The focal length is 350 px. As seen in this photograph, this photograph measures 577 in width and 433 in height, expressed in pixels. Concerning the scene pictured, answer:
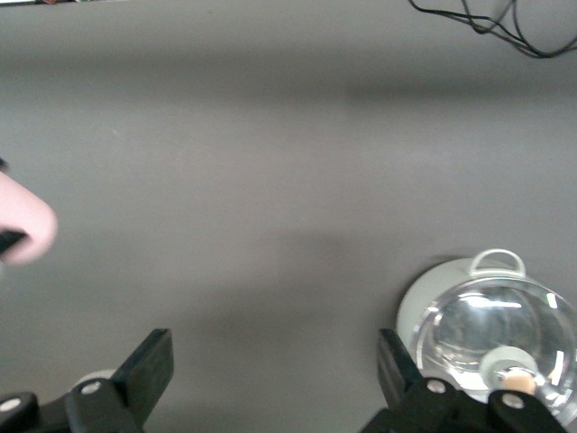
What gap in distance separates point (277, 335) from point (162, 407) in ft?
0.947

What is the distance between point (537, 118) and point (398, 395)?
2.048 feet

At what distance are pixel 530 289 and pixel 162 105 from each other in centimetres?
67.6

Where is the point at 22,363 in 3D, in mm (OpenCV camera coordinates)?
(-579, 312, 744)

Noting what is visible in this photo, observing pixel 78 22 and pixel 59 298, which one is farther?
pixel 59 298

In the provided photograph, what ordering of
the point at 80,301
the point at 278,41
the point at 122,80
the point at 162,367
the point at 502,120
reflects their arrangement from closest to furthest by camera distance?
1. the point at 162,367
2. the point at 502,120
3. the point at 278,41
4. the point at 122,80
5. the point at 80,301

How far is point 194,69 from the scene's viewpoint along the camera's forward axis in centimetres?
64.4

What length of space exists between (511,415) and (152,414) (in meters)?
0.785

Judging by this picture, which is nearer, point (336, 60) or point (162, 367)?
point (162, 367)

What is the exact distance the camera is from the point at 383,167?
1.995 feet

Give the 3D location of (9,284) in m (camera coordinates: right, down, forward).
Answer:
(-0.600, 0.142, 0.736)

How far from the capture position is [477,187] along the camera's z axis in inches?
23.18

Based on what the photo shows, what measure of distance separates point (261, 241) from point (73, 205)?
1.291 ft

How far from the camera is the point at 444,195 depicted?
0.597 m

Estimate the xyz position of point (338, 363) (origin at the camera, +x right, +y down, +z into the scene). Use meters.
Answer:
(0.088, 0.269, 0.645)

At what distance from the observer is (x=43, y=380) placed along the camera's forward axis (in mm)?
740

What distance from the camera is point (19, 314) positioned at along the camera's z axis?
0.737 meters

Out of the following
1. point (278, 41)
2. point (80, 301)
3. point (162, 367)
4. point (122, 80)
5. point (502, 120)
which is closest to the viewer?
point (162, 367)

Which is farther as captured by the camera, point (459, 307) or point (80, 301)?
point (80, 301)

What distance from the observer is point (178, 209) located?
0.668 metres

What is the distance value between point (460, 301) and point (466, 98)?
341 millimetres

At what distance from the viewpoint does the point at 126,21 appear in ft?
2.154

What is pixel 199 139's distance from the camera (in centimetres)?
65.2
